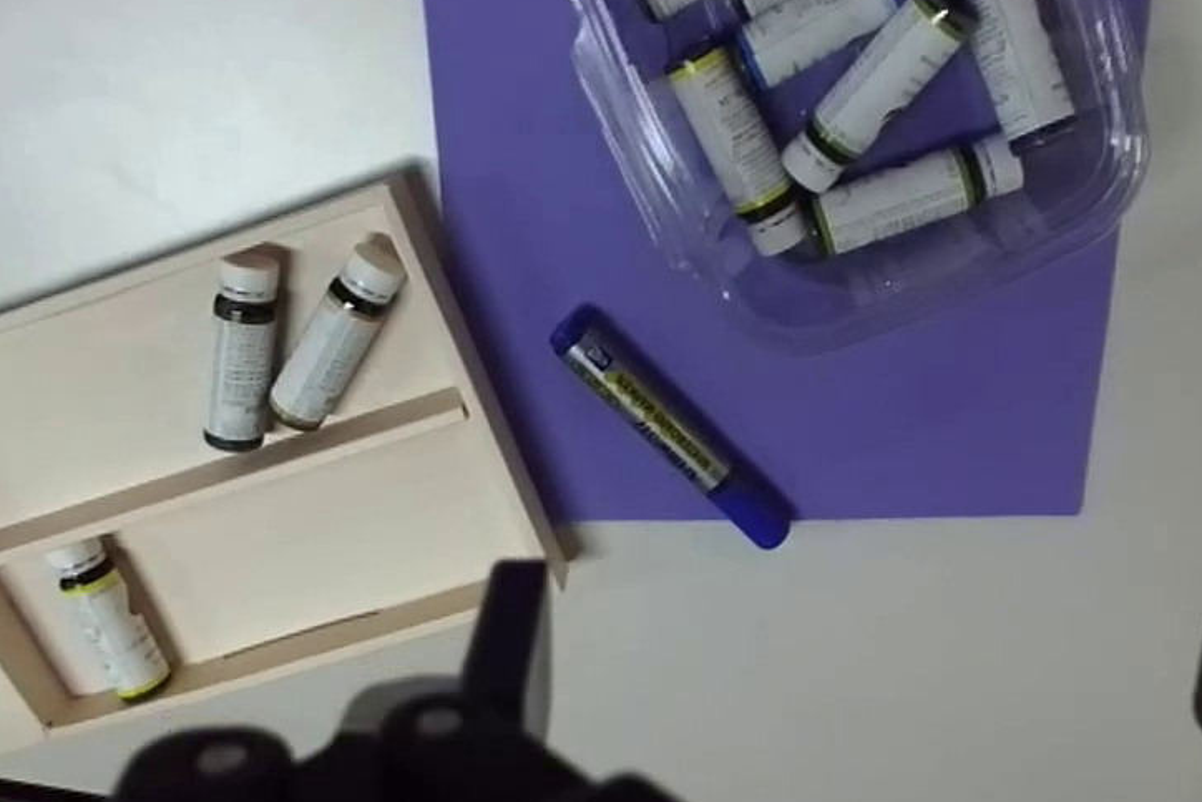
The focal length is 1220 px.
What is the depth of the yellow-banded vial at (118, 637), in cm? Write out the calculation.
Actual span ≈ 7.6 cm
Edge pixels: (71, 543), (148, 696)
Span in pixels = sqrt((148 - 71)^2 + (696 - 543)^2) = 171 px
Depth = focal length * actual span / span in pixels = 1220 * 7.6 / 171 = 54.2 cm
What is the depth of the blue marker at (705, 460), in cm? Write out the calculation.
Actual span ≈ 13.0 cm
Edge pixels: (564, 319), (784, 539)
Span in pixels = sqrt((784 - 564)^2 + (539 - 319)^2) = 311 px
Depth = focal length * actual span / span in pixels = 1220 * 13.0 / 311 = 51.0 cm
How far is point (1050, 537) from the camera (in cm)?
52.3
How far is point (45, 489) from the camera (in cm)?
52.3
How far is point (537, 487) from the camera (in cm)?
51.8
